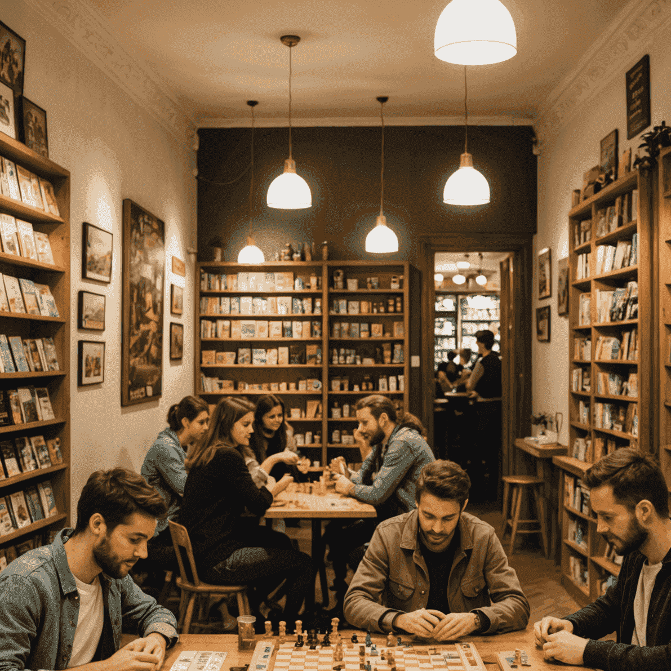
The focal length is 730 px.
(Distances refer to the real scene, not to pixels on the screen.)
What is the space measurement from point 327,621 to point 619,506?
2.91 meters

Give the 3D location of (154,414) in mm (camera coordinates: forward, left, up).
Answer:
(6568, 1615, -707)

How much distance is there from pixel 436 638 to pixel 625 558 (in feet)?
2.28

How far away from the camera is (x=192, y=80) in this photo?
6.64 meters

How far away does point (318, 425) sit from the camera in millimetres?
7873

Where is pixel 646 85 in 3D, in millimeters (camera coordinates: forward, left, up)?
(5018, -2113, 1697)

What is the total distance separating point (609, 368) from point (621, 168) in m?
1.45

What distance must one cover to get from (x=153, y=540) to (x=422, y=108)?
4923mm

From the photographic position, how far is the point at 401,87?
6810mm

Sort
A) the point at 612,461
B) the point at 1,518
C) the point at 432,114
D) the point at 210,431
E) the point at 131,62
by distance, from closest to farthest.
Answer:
the point at 612,461
the point at 1,518
the point at 210,431
the point at 131,62
the point at 432,114

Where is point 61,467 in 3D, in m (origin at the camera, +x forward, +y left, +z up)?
(4.22, 1.57, -0.76)

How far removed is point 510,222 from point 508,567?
5660mm

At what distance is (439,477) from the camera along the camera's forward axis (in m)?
2.63

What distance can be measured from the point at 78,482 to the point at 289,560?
157 centimetres

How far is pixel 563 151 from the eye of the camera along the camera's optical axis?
6.91m

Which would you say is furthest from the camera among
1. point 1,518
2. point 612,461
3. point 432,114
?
point 432,114

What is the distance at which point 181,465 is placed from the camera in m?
5.07

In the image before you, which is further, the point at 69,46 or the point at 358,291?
the point at 358,291

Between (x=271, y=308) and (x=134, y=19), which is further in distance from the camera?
(x=271, y=308)

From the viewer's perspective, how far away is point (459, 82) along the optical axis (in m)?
6.61

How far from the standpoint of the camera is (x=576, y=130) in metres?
6.56

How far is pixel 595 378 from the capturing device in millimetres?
5260

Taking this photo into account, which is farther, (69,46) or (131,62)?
(131,62)
